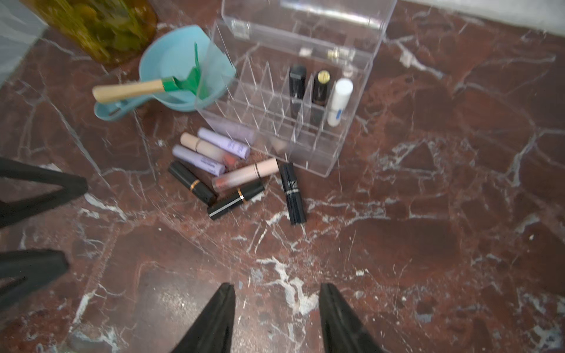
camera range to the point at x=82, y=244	0.288 meters
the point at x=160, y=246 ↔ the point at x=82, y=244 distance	0.122 meters
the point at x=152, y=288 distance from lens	0.262 meters
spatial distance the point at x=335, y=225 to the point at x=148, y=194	0.270 meters
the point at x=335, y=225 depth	0.255 meters
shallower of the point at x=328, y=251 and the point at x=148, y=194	the point at x=328, y=251
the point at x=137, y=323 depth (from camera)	0.254 meters
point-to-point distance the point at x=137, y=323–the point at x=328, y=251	0.258 meters
